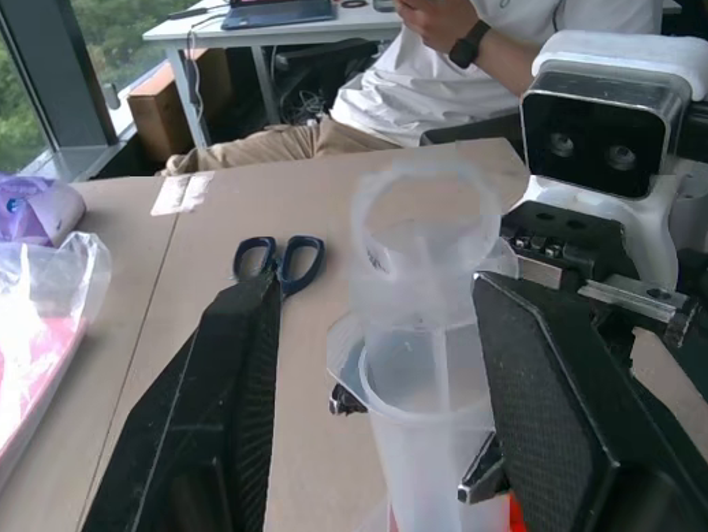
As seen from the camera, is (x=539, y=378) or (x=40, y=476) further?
(x=40, y=476)

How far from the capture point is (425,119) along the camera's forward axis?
36.30 inches

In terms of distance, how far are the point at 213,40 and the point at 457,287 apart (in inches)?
50.88

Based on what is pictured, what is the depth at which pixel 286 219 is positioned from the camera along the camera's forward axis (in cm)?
52.8

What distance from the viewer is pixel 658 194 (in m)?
0.16

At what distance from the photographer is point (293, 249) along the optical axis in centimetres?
48.0

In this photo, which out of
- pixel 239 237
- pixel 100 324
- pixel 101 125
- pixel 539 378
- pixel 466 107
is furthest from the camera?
pixel 101 125

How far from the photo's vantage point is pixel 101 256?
0.44 m

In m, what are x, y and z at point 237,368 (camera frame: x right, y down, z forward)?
(-0.015, 0.013, 0.068)

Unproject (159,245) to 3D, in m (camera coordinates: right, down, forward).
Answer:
(-0.185, -0.019, 0.504)

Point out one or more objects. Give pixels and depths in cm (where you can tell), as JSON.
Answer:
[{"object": "white plunger", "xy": [424, 224]}, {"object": "person", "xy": [505, 12], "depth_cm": 90.9}]

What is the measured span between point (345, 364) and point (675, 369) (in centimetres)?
29.9

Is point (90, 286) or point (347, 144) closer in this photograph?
point (90, 286)

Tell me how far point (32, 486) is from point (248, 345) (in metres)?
0.32

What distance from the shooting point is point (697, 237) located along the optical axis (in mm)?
256

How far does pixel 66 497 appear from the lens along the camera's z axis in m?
0.30

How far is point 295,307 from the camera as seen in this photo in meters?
0.43

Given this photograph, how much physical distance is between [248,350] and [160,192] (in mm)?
568
